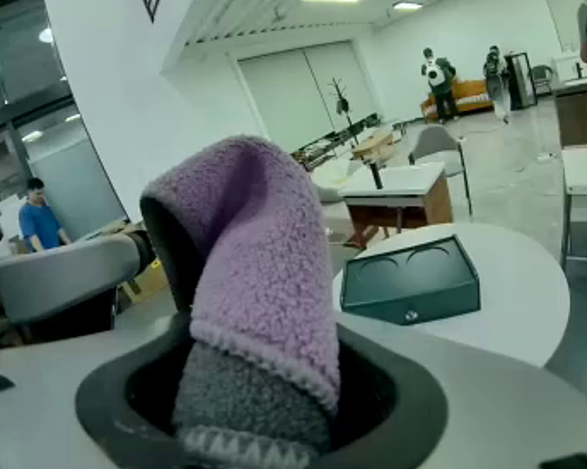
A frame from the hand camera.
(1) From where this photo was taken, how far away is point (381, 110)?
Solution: Looking through the camera, point (381, 110) is about 5.67 m away.
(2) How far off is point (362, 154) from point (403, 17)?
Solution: The segment joining point (403, 17) and point (362, 154) has a length of 3.43 m.
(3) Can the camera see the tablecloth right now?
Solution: no
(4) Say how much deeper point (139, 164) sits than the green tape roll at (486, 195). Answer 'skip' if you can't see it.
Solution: skip
